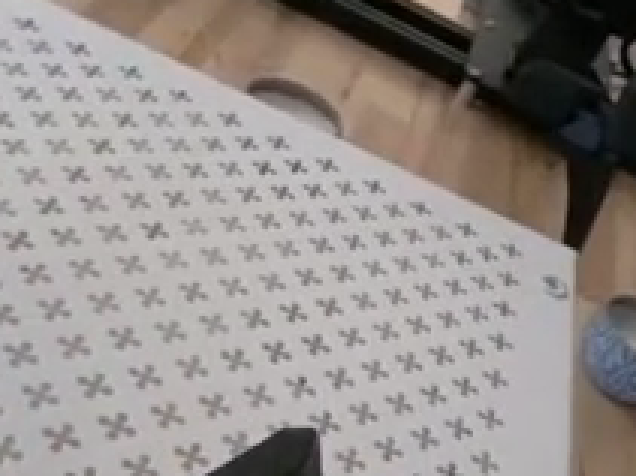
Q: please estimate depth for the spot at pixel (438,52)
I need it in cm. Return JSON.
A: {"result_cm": 76.5}
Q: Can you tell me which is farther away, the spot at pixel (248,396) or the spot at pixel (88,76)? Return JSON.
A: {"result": "spot at pixel (88,76)"}
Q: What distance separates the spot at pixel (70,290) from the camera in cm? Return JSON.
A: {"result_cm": 23.0}
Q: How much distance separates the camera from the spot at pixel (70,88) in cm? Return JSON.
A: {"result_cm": 29.3}
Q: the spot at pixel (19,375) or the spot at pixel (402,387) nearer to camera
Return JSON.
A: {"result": "spot at pixel (19,375)"}
